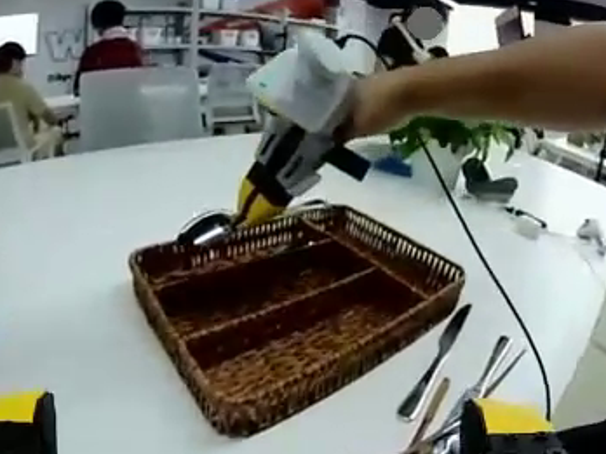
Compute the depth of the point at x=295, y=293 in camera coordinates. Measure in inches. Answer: 17.2 in, roughly.
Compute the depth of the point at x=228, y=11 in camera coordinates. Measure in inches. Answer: 178.4 in, roughly.
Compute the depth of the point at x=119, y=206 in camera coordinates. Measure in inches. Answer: 24.7 in, roughly.
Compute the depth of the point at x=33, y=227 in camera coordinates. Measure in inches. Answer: 20.3 in, roughly.
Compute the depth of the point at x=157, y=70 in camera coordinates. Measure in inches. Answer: 45.4 in, roughly.
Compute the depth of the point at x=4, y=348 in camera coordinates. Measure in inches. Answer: 10.8 in, roughly.
